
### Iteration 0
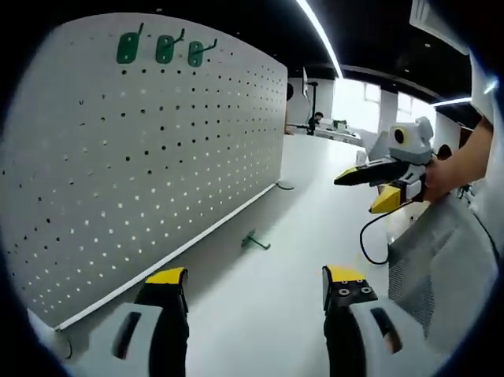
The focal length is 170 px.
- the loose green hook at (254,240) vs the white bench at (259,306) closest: white bench
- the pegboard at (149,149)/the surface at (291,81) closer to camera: pegboard at (149,149)

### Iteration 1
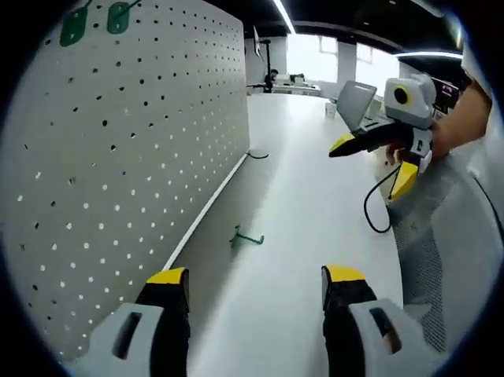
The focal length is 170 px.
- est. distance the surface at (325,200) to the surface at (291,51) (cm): 548
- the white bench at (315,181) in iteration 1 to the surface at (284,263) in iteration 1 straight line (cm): 21
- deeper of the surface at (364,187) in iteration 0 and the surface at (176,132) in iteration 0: surface at (364,187) in iteration 0
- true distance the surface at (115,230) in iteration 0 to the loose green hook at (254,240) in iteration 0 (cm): 23
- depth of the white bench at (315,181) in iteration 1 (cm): 35
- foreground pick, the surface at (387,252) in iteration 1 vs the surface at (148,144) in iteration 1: surface at (148,144) in iteration 1
